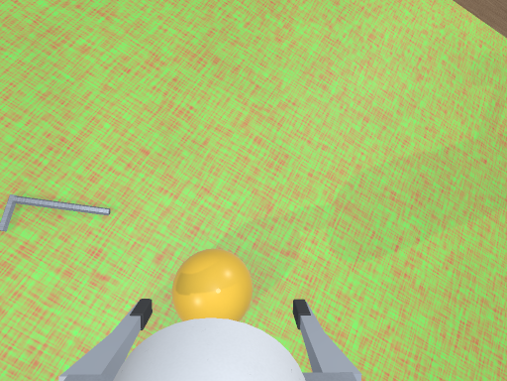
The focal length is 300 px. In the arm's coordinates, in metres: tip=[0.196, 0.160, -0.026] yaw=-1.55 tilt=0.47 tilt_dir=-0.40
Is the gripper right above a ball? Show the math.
Ball: at (212, 287)
Spot straight below the gripper: (220, 304)
Error right in the image: about -0.006 m
Error up in the image: about 0.010 m
Image right, in the arm's axes = (cos(yaw), sin(yaw)) = (cos(-1.55), sin(-1.55)) = (0.021, -1.000)
Image up, in the arm's axes = (-sin(yaw), cos(yaw)) = (1.000, 0.021)
Move = error right * image right + error up * image up = -0.006 * (0.021, -1.000) + 0.010 * (1.000, 0.021) = (0.010, 0.006) m
Goal = tip + move = (0.196, 0.160) + (0.010, 0.006) = (0.206, 0.166) m
Distance to move = sqrt(0.010^2 + 0.006^2) = 0.012 m
Lined up (within 0.02 m)? 0.012 < 0.02, so yes
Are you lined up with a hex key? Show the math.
Hex key: at (46, 203)
Spot straight below the gripper: (220, 304)
Error right in the image: about -0.126 m
Error up in the image: about 0.069 m
Image right, in the arm's axes = (cos(yaw), sin(yaw)) = (cos(-1.55), sin(-1.55)) = (0.021, -1.000)
Image up, in the arm's axes = (-sin(yaw), cos(yaw)) = (1.000, 0.021)
Move = error right * image right + error up * image up = -0.126 * (0.021, -1.000) + 0.069 * (1.000, 0.021) = (0.066, 0.127) m
Goal = tip + move = (0.196, 0.160) + (0.066, 0.127) = (0.262, 0.287) m
Distance to move = sqrt(0.066^2 + 0.127^2) = 0.143 m
Lined up (within 0.02 m)? 0.143 >= 0.02, so no
